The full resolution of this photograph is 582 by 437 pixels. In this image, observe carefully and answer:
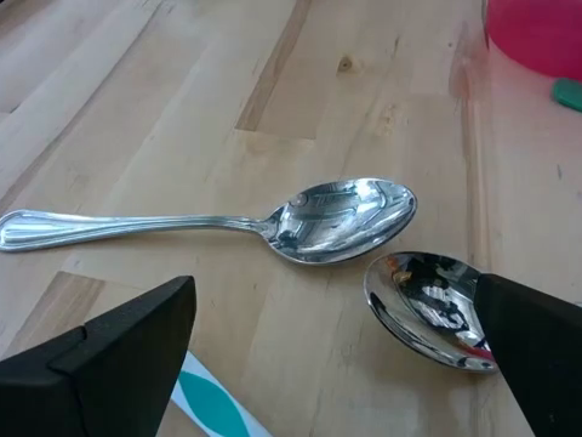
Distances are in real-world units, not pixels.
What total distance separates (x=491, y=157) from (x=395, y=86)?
68 millimetres

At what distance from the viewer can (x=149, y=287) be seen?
0.514 ft

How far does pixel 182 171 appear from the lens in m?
0.193

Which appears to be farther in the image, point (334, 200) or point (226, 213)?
point (226, 213)

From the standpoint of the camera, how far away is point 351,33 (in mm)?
257

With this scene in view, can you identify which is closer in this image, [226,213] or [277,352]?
[277,352]

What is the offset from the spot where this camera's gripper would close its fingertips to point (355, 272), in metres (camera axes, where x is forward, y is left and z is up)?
(0.045, -0.013, -0.001)

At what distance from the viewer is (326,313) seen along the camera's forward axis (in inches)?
5.71

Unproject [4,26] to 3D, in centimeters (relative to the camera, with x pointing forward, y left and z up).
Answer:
(28.9, 20.8, 14.0)

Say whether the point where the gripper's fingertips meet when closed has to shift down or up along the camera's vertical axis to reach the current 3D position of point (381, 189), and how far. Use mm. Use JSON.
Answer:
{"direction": "up", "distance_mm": 31}

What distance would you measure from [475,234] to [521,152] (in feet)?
0.190

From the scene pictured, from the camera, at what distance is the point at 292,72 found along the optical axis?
0.236m

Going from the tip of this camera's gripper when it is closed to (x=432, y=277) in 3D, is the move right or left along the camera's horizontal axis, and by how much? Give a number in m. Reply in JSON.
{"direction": "right", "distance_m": 0.036}

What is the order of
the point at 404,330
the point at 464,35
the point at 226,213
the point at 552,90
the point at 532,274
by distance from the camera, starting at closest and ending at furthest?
the point at 404,330, the point at 532,274, the point at 226,213, the point at 552,90, the point at 464,35

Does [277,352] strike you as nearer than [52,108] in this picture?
Yes

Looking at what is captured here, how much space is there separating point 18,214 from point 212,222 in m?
0.092

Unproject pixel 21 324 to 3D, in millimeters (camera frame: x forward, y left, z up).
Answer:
(150, 103, -40)

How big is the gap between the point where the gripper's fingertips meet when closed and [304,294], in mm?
43

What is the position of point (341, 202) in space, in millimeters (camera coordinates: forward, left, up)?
(154, -20, 6)

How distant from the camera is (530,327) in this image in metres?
0.083

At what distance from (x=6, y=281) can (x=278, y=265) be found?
4.42 inches

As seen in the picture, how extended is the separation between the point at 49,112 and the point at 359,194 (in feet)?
0.618

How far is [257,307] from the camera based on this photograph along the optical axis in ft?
0.487

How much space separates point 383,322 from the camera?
127mm

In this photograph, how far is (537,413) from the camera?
82mm

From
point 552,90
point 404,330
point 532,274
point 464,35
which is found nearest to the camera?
point 404,330
